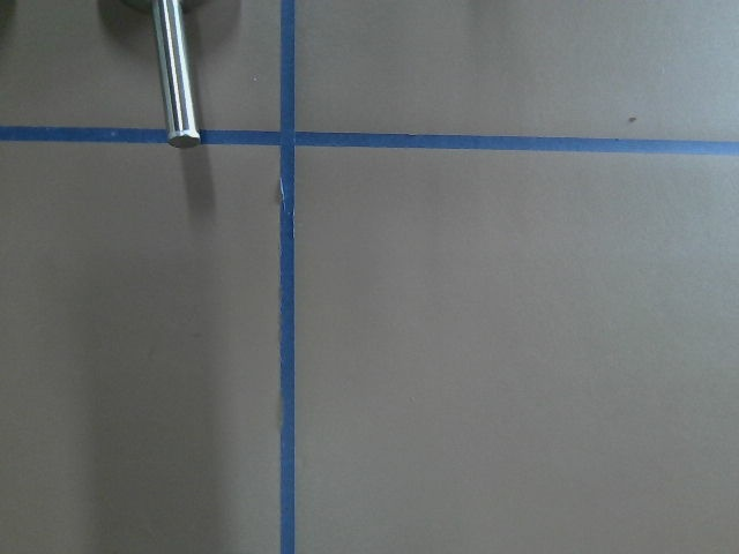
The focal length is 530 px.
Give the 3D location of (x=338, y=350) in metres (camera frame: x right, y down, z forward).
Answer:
(-0.022, 0.053, 0.375)

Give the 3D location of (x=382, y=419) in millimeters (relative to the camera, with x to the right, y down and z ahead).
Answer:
(8, 102, 377)

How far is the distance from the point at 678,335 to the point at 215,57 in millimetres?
392

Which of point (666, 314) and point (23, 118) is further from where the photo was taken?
point (666, 314)

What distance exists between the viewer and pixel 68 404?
35.7cm

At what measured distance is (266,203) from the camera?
0.37m

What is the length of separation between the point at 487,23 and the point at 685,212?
204mm

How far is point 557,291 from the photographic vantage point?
39.0 cm

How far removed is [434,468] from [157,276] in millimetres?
235

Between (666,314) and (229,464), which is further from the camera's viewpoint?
(666,314)

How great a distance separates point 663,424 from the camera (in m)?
0.40

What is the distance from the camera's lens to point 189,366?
1.198 ft

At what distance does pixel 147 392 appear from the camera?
36.2 centimetres

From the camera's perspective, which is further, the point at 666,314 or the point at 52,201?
the point at 666,314

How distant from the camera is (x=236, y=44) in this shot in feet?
1.22

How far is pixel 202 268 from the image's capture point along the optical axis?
1.204 feet

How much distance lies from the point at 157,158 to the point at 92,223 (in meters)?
0.06

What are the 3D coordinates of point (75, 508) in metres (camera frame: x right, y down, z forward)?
(-0.198, 0.156, 0.356)

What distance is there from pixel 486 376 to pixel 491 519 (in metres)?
0.10

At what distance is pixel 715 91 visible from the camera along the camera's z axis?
1.328ft

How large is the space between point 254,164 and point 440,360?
190 mm
